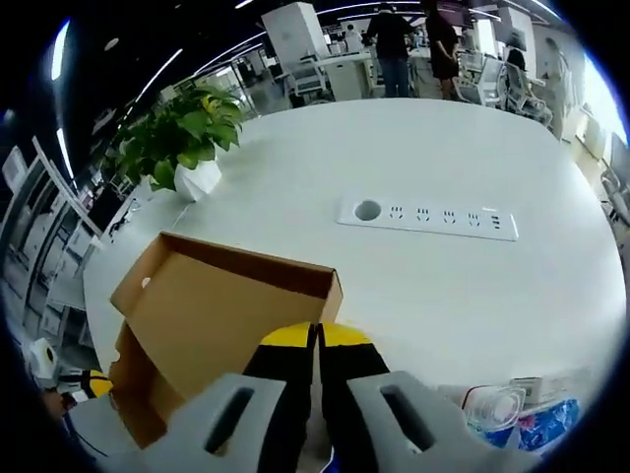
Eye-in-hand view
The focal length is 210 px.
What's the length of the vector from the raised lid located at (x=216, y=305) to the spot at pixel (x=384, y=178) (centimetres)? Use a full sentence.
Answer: A straight line from the raised lid located at (x=216, y=305) to the spot at pixel (x=384, y=178) would be 32.7 cm long.
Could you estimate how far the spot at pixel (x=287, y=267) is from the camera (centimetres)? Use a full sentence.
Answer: As far as I can tell, the spot at pixel (x=287, y=267) is 16.3 cm from the camera.
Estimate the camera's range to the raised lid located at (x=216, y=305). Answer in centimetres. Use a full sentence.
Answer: Relative to the camera, the raised lid located at (x=216, y=305) sits at a depth of 19.1 cm.
